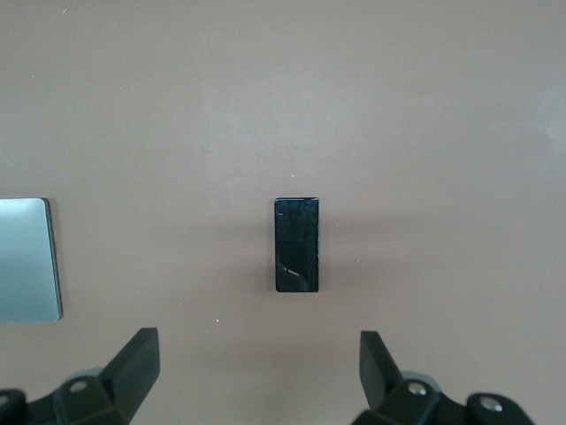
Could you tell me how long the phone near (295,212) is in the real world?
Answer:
Looks like 6.1 inches.
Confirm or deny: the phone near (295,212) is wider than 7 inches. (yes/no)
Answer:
No.
